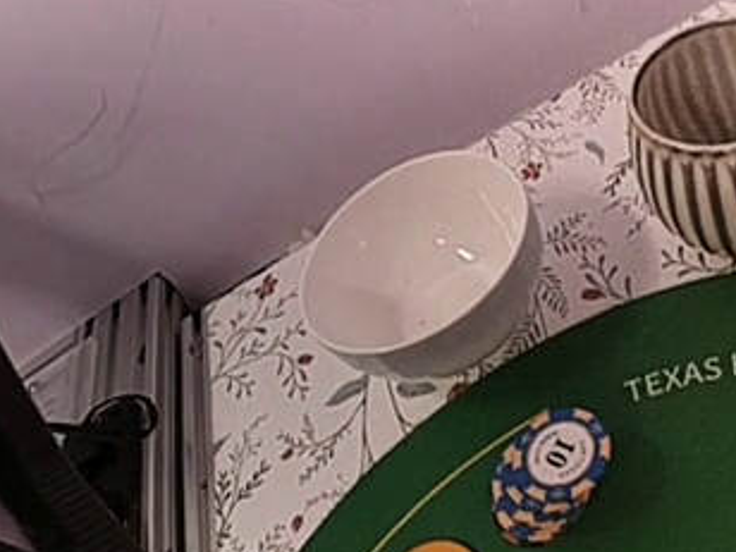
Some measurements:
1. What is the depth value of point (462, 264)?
40.3 centimetres
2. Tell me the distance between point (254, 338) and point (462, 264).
15.7 centimetres
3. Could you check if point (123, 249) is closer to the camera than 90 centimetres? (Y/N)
Y
